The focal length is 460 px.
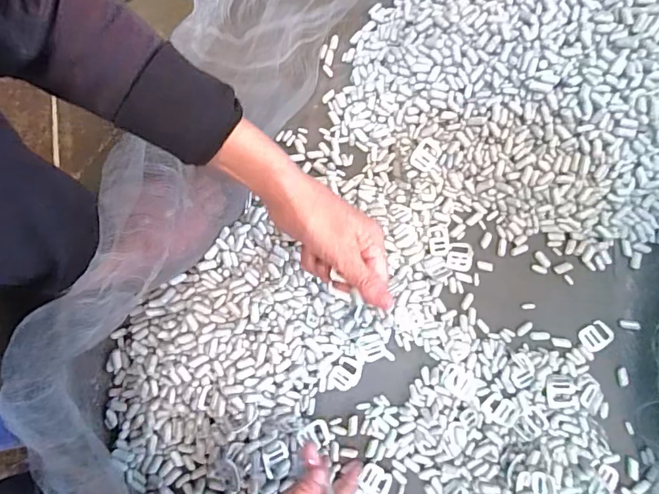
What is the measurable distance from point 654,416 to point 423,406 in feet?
0.693

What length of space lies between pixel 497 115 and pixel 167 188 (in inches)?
13.35

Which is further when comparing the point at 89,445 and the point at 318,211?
the point at 89,445

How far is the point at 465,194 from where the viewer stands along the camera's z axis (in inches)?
20.29

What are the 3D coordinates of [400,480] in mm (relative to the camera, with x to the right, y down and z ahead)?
(71, 232, 462)

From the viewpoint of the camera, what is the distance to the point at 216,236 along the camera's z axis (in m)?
0.480

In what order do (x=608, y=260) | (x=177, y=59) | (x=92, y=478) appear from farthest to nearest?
1. (x=608, y=260)
2. (x=92, y=478)
3. (x=177, y=59)

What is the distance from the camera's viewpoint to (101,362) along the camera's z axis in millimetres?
483

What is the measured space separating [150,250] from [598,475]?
0.481m

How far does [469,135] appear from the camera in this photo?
496 mm

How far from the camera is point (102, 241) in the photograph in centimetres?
39.4

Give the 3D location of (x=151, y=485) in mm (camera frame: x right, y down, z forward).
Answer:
(-177, 238, 461)

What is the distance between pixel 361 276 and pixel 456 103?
25.9 cm

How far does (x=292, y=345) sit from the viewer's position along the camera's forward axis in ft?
1.551

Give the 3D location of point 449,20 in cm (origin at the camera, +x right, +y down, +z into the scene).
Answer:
(12.5, -23.5, 48.1)

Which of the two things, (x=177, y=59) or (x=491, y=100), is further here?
(x=491, y=100)

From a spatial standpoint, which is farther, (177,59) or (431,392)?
(431,392)

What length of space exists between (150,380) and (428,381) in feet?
0.927

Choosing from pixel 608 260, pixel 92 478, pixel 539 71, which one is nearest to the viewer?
pixel 92 478

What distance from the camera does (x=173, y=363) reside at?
0.461 meters

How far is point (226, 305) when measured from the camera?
0.468 meters

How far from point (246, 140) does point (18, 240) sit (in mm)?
165

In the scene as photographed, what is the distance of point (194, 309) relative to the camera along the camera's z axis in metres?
0.469
